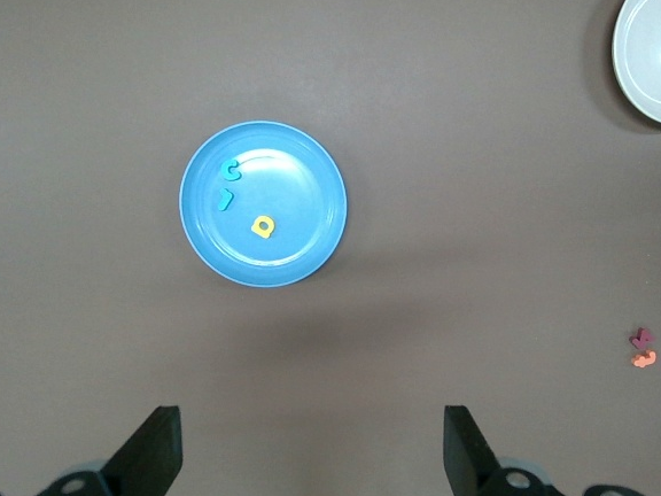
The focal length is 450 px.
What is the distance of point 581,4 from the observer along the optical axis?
1.679 feet

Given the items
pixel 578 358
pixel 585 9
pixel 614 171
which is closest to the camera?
pixel 585 9

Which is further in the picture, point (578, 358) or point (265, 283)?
point (578, 358)

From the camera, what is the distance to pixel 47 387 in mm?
597

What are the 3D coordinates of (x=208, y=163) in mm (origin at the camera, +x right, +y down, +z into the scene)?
(-146, -101, 534)

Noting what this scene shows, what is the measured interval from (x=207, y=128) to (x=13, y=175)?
244 mm

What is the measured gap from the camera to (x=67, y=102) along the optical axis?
53.1 cm

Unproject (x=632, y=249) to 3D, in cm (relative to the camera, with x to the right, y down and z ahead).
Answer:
(39.6, 0.2, 56.7)

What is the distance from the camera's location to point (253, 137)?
1.739ft

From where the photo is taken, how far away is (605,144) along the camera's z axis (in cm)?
54.2

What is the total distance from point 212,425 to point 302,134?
0.405 meters

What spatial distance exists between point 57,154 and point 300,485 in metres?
0.538

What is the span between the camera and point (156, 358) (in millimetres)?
590

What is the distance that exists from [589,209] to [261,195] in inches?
16.40

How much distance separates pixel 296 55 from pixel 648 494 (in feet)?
2.561

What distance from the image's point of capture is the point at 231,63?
52.4 centimetres

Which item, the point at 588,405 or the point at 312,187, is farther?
the point at 588,405

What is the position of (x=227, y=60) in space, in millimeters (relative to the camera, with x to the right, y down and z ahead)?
(-121, -221, 524)

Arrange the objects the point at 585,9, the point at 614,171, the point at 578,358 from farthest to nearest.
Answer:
the point at 578,358 → the point at 614,171 → the point at 585,9

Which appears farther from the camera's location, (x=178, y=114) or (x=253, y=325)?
(x=253, y=325)

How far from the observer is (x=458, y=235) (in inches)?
22.18

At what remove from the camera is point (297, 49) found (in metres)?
0.522

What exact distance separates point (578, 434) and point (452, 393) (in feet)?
0.643
